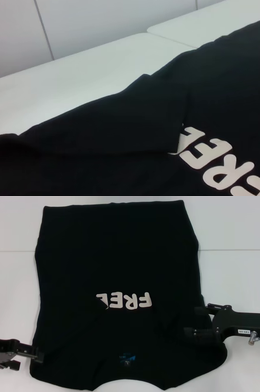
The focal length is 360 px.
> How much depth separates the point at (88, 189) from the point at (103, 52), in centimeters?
40.4 cm
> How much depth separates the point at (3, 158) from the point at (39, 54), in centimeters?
36.8 cm
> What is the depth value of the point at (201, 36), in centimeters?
74.4 cm
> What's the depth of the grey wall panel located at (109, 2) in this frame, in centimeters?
84.9 cm
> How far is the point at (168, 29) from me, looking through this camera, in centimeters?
83.4 cm
